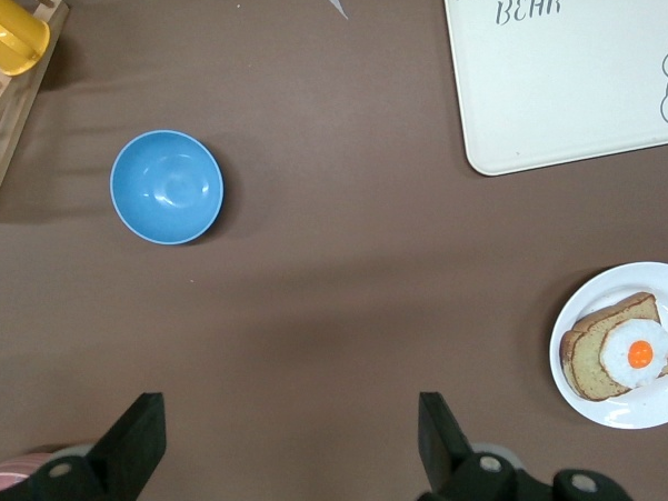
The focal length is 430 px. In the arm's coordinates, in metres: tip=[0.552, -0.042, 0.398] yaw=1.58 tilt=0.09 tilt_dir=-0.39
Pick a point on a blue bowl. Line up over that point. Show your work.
Blue bowl: at (165, 181)
Where the gripper would land: (323, 234)
Error right in the image ≈ -0.199 m
Error up in the image ≈ 0.072 m
Image right, in the arm's axes = (cos(yaw), sin(yaw)) = (cos(1.58), sin(1.58)) = (-0.009, 1.000)
Image up, in the arm's axes = (-sin(yaw), cos(yaw)) = (-1.000, -0.009)
Move = error right * image right + error up * image up = -0.199 * (-0.009, 1.000) + 0.072 * (-1.000, -0.009) = (-0.070, -0.200) m
Goal = tip + move = (0.552, -0.042) + (-0.070, -0.200) = (0.482, -0.242) m
Distance to move = sqrt((-0.070)^2 + (-0.200)^2) = 0.212 m
Lined up to begin with (within 0.02 m)? 0.212 >= 0.02, so no
